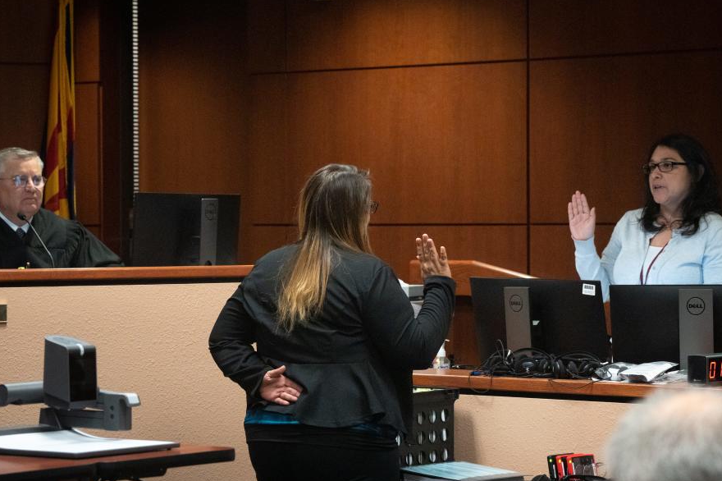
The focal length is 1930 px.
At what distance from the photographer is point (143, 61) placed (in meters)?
12.8

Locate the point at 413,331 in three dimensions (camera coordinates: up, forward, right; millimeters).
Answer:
(-221, 4708, 127)

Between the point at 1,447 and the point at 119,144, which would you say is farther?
the point at 119,144

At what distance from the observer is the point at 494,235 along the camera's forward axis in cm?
1115

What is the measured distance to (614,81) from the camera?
34.9 feet

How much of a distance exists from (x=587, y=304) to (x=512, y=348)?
350mm

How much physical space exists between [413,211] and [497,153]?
0.69 meters

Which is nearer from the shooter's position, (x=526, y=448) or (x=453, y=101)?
(x=526, y=448)

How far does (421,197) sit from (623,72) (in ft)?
5.08

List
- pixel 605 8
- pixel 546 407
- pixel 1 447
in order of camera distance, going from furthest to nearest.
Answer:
pixel 605 8 → pixel 546 407 → pixel 1 447

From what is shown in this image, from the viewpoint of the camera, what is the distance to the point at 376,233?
38.2 feet

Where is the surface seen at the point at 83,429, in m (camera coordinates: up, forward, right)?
(-0.65, 6.64, -0.96)

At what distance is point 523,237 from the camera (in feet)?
36.2

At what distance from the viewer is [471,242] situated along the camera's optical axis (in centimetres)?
1124

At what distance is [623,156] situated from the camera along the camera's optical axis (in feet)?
34.8

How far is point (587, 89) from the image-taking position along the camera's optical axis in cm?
1074

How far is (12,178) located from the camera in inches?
326

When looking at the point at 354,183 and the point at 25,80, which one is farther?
the point at 25,80

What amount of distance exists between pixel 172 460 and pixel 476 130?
7015mm

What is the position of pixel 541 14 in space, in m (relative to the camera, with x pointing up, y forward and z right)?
(1.27, 10.88, 1.01)

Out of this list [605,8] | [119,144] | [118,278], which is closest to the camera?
[118,278]

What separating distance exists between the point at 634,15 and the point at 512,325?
4860 millimetres

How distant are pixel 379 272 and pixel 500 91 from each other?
6.48m
